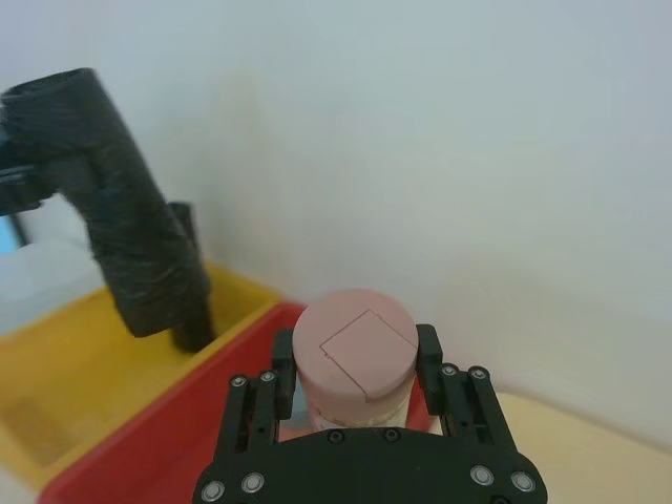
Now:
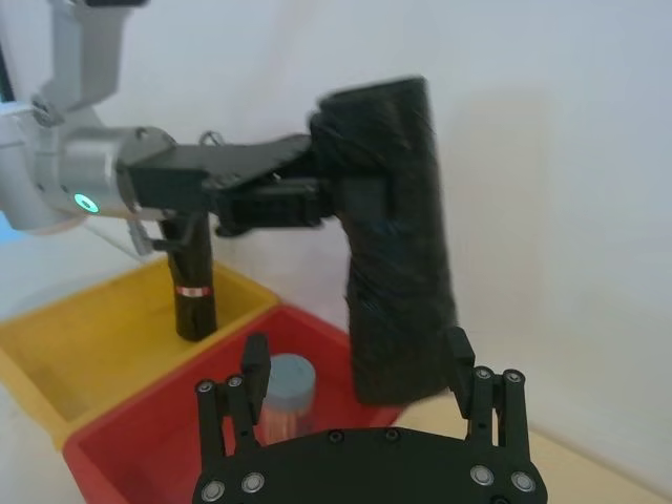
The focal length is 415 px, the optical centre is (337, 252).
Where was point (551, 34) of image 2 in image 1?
out of view
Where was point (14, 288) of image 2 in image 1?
out of view
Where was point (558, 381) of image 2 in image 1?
[623, 359]
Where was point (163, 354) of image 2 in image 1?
[158, 370]
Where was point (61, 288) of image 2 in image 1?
[42, 308]
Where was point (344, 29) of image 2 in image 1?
out of view
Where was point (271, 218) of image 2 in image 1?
moved
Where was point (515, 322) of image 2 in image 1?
[564, 295]
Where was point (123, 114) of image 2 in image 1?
hidden
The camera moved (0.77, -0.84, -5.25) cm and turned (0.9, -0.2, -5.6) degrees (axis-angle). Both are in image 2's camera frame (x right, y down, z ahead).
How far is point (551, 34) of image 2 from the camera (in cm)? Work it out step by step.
In image 1: out of view, so can't triangulate
Estimated depth ≈ 23.6 cm
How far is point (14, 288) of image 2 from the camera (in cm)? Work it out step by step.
In image 1: out of view, so can't triangulate
Estimated depth ≈ 56.9 cm
